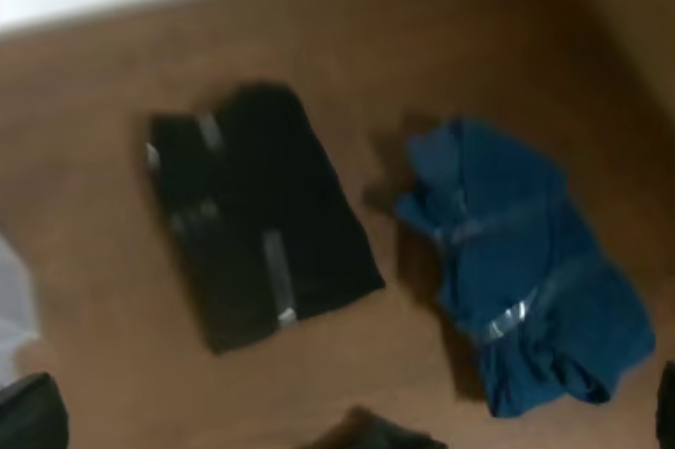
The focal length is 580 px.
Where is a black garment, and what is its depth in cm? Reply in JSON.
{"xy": [264, 223], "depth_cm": 41.4}
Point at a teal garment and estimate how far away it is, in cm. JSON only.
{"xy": [543, 303], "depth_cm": 39.6}
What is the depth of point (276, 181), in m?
0.426
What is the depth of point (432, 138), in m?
0.468
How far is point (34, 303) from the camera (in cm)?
41.9
